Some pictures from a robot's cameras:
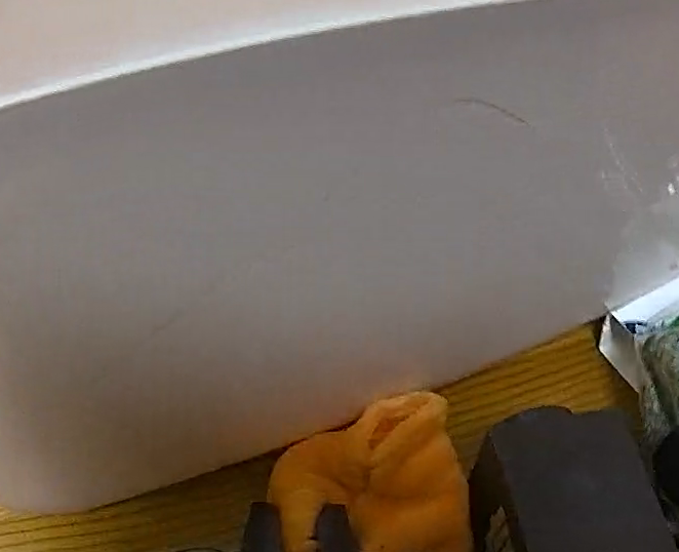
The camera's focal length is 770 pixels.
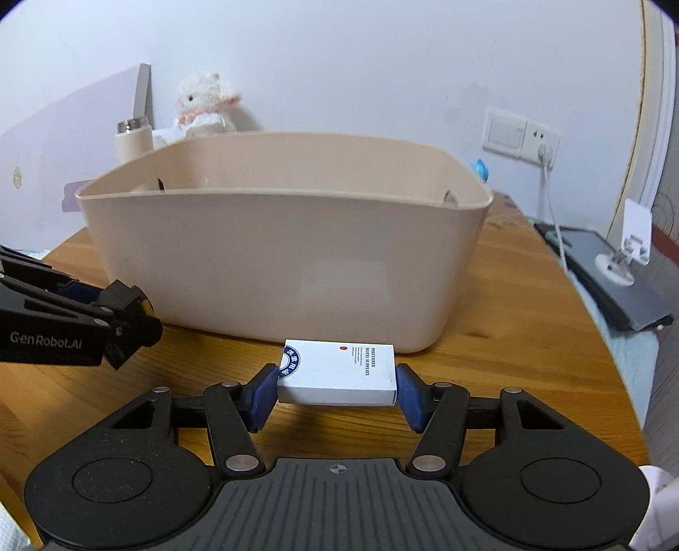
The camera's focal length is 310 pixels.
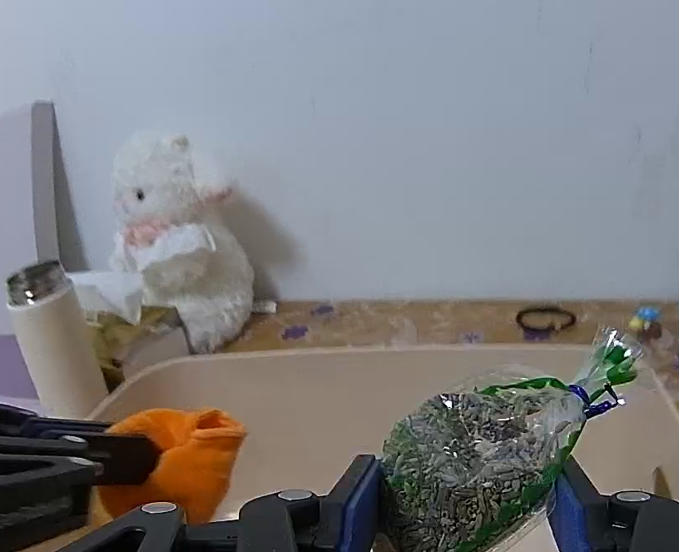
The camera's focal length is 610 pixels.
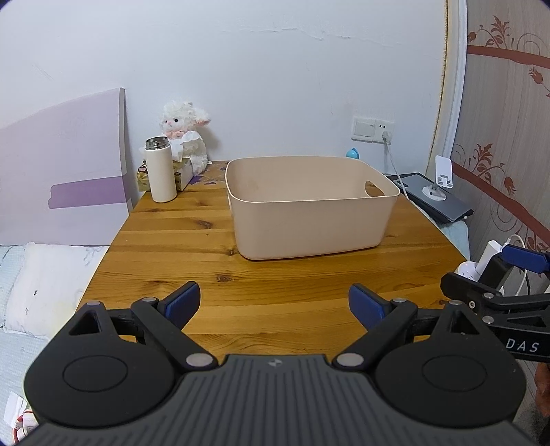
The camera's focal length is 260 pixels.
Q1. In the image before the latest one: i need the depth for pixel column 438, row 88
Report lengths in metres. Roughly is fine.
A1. about 0.59 m

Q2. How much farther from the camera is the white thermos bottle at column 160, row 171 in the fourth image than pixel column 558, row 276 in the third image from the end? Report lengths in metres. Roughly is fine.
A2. 0.21 m

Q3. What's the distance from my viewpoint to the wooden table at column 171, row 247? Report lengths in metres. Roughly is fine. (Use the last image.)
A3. about 0.44 m

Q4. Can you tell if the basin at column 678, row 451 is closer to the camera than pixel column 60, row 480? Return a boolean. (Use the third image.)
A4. false

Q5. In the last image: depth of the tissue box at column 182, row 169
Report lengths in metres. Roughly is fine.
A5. about 0.62 m

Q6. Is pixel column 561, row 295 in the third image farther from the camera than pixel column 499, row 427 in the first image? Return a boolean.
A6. true

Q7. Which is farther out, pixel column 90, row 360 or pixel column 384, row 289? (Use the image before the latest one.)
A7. pixel column 384, row 289

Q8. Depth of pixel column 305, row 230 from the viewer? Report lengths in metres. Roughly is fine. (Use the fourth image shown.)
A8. about 0.39 m

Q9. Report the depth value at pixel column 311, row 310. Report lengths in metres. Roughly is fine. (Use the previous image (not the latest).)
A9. about 0.69 m

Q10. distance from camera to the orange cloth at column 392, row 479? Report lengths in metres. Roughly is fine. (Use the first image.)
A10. about 0.15 m

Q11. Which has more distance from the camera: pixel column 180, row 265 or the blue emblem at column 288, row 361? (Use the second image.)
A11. pixel column 180, row 265

